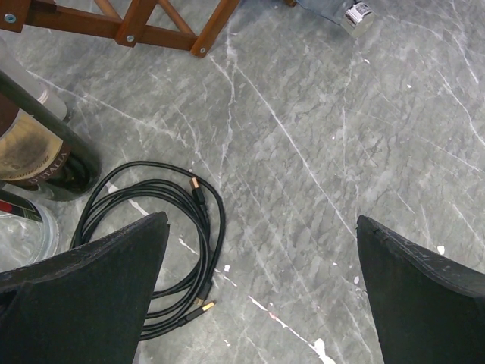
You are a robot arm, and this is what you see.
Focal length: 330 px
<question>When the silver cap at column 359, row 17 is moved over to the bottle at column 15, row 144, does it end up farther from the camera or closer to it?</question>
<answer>closer</answer>
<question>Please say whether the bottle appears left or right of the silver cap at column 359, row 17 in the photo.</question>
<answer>left</answer>
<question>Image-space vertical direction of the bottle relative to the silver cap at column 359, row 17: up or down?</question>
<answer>down</answer>
